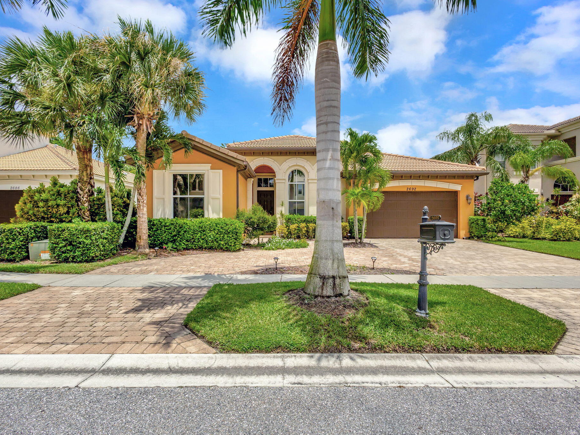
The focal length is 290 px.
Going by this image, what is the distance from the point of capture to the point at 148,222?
1117cm

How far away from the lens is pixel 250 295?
5141 mm

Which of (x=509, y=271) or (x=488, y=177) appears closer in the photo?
(x=509, y=271)

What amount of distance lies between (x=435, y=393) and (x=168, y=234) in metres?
10.3

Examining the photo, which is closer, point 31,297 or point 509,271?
point 31,297

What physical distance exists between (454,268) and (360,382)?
6750mm

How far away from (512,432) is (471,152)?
2301 centimetres

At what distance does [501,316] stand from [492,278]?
3.38 metres

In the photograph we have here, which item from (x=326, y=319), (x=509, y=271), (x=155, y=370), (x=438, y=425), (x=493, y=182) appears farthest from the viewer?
(x=493, y=182)

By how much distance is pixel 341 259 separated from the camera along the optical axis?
181 inches

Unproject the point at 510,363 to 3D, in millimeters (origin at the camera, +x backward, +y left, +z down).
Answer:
(-3288, -2481, 1650)

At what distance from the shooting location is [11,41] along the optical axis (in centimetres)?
871

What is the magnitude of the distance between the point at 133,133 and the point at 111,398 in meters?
9.71

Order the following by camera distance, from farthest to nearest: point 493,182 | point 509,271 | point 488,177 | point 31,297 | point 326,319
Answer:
1. point 488,177
2. point 493,182
3. point 509,271
4. point 31,297
5. point 326,319

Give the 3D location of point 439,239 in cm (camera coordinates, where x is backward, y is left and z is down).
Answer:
(-405, -208, 30)

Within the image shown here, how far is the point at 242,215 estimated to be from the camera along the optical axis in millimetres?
12587

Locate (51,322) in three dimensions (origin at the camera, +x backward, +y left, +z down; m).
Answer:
(-4.18, 3.56, 1.57)

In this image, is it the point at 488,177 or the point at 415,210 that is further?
the point at 488,177

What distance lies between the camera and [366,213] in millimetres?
14493

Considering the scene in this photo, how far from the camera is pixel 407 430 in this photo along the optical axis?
2.29m

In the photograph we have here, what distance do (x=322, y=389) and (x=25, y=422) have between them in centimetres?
255

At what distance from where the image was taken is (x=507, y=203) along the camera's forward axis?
14.7 m

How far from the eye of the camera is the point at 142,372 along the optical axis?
3.06 meters
